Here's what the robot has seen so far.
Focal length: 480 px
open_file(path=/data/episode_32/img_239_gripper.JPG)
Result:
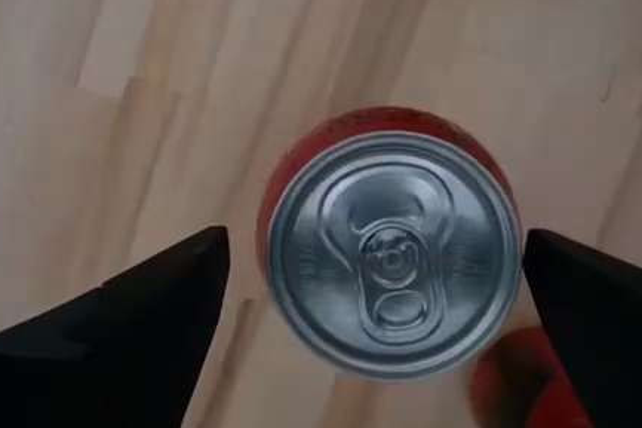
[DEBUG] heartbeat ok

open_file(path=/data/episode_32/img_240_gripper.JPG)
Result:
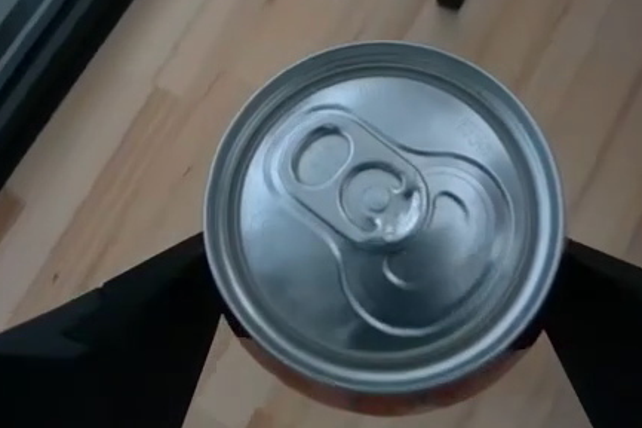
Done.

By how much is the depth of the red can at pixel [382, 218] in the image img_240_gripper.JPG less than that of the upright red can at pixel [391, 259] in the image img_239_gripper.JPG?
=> 0.9 inches.
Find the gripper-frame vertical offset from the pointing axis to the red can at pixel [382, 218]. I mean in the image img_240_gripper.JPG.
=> 0.8 inches up.
